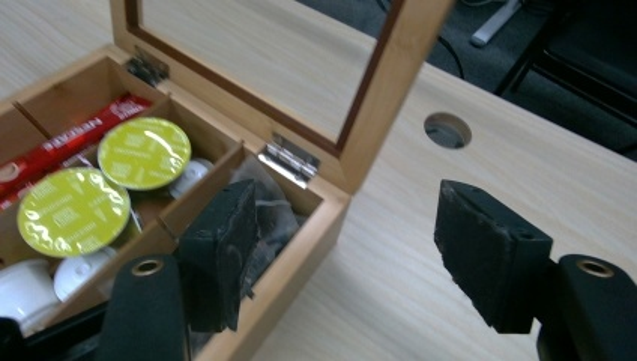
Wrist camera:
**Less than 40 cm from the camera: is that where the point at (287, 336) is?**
Yes.

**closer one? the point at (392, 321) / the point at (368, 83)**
The point at (368, 83).

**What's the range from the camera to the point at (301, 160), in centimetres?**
21 cm.

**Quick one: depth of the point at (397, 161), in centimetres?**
31 cm.

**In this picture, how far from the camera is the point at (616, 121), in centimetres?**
127 cm.

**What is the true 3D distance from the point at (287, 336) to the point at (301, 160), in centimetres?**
12 cm.

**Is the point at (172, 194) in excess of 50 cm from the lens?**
No.

